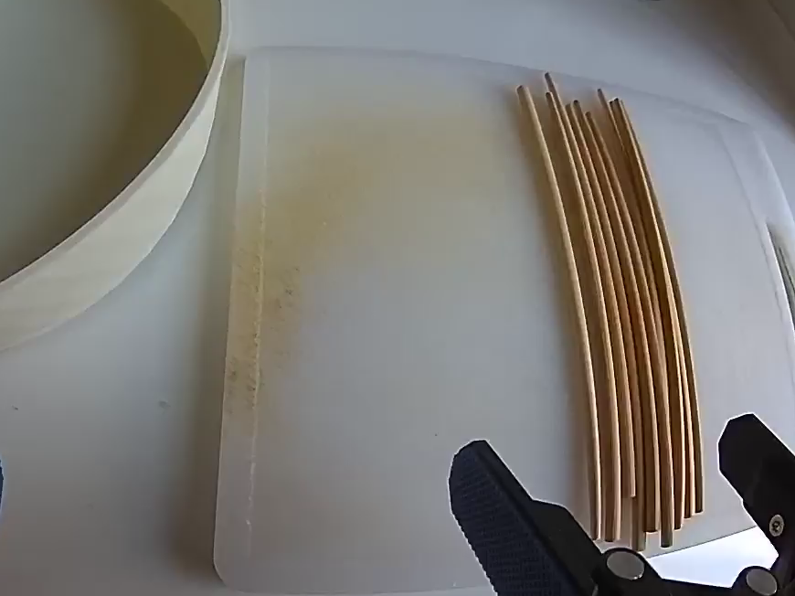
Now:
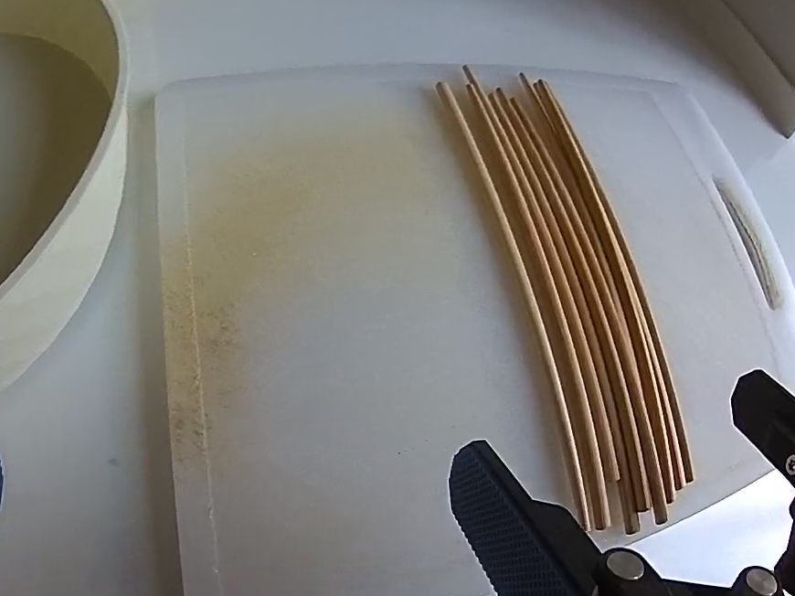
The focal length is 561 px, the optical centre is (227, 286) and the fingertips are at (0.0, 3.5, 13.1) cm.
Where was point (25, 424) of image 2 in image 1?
[84, 356]
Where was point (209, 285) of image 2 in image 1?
[278, 247]
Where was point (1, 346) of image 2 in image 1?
[72, 281]
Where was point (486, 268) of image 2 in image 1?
[541, 272]
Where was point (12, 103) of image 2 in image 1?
[104, 47]
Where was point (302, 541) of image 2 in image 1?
[336, 506]
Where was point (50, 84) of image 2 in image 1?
[144, 34]
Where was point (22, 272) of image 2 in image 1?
[105, 217]
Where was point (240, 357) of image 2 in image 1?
[298, 321]
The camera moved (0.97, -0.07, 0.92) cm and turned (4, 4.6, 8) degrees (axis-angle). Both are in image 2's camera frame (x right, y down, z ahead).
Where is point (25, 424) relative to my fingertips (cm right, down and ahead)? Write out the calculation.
In image 1: (84, 356)
Lens distortion: too large to triangulate
Estimated depth: about 22.7 cm
Right of the camera: about -8.8 cm
Down from the camera: about 6.0 cm
Offset = (right, down, depth) - fingertips = (-8.8, 6.0, 22.7) - (0.0, 3.5, 13.1) = (-8.8, 2.5, 9.6) cm
If I closed now, would that point be between the fingertips? no
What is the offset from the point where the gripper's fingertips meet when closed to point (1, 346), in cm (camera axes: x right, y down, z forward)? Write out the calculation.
In image 1: (72, 281)
Lens distortion: too large to triangulate
Estimated depth: about 18.9 cm
Right of the camera: about -8.1 cm
Down from the camera: about 2.2 cm
Offset = (right, down, depth) - fingertips = (-8.1, 2.2, 18.9) - (0.0, 3.5, 13.1) = (-8.1, -1.3, 5.8) cm
If I closed now, would that point be between the fingertips? no
